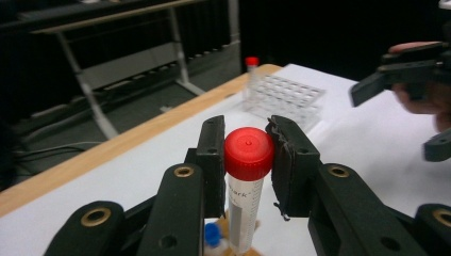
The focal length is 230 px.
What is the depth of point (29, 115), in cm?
181.5
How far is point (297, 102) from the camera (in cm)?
44.2
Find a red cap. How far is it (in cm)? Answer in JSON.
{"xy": [248, 143], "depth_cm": 9.2}
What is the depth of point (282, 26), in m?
1.26
